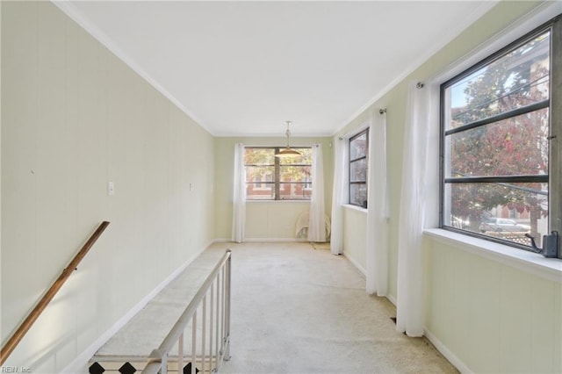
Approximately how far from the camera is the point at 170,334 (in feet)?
3.03

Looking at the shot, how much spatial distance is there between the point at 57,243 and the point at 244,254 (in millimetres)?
3505

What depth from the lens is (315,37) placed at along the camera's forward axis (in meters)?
2.04

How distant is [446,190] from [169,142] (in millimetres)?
3282

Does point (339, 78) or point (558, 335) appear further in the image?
point (339, 78)

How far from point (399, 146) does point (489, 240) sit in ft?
4.37

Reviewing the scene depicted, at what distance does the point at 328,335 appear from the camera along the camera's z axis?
90.0 inches

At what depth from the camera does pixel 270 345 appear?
2.15 meters

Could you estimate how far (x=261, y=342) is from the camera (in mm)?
2188

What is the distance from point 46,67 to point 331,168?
5.22m

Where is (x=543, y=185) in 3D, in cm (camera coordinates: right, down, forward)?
(146, -1, 143)

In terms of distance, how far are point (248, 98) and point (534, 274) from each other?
10.7ft

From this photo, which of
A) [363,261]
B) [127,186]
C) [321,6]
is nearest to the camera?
[321,6]

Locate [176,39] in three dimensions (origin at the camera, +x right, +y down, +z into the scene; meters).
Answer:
(-0.86, -1.20, 2.09)

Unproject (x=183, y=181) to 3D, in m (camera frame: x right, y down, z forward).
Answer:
(-1.55, -0.09, 4.09)

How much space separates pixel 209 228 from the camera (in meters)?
5.63

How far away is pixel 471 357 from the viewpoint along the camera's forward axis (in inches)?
69.8

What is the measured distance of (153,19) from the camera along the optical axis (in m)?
1.84

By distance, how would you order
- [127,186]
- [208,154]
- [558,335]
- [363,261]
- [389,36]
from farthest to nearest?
[208,154] > [363,261] > [127,186] > [389,36] > [558,335]

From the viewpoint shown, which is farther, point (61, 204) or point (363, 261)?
point (363, 261)

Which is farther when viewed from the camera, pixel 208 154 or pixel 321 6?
pixel 208 154

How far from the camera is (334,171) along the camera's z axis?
17.5 feet

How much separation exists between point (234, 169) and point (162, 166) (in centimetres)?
268
